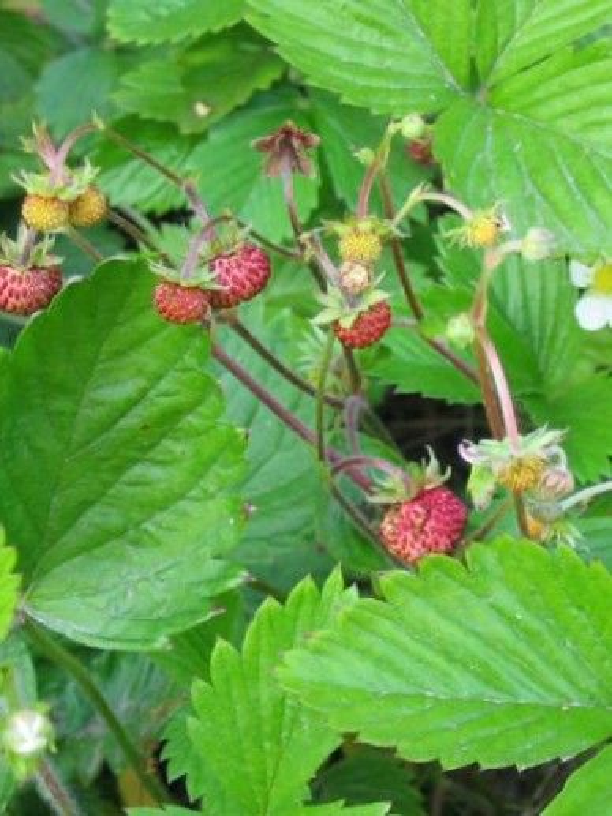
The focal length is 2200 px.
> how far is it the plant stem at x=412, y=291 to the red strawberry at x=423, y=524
4.6 cm
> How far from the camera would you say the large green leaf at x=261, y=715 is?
28.6 cm
